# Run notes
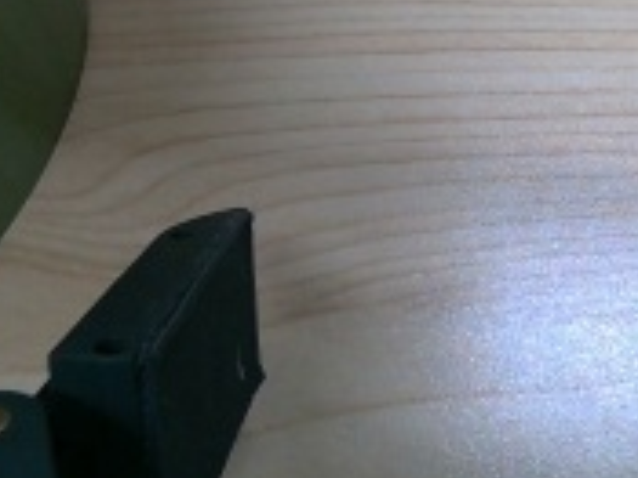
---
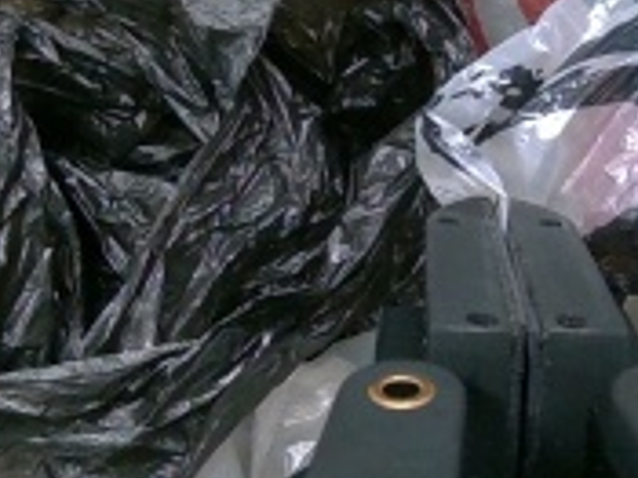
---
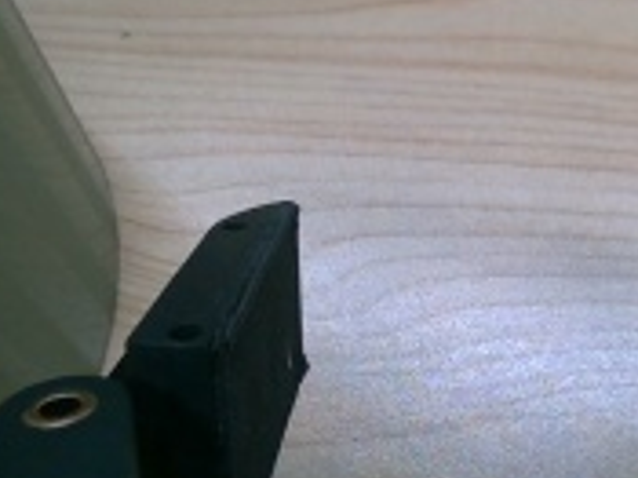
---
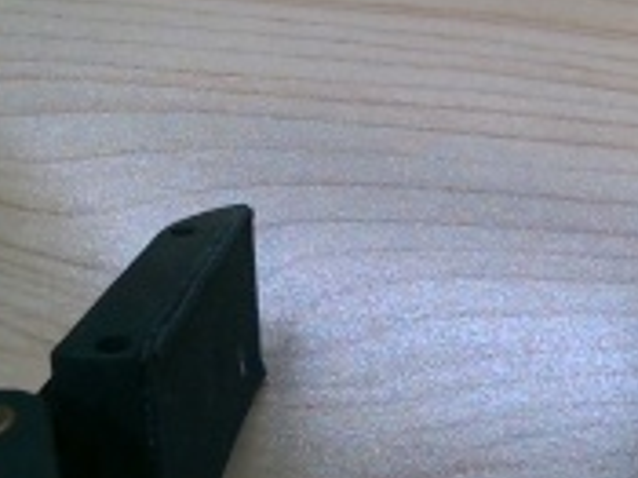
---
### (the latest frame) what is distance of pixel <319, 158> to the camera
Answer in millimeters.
About 126 millimetres.

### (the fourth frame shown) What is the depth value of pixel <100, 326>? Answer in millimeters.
That's 71 millimetres.

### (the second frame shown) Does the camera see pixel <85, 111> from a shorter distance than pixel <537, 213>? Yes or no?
no

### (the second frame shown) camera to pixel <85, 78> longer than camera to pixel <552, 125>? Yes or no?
yes

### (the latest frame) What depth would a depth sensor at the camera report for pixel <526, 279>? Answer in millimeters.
Maybe 113 millimetres.

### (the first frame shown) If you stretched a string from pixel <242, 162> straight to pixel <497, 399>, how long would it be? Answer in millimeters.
61 millimetres

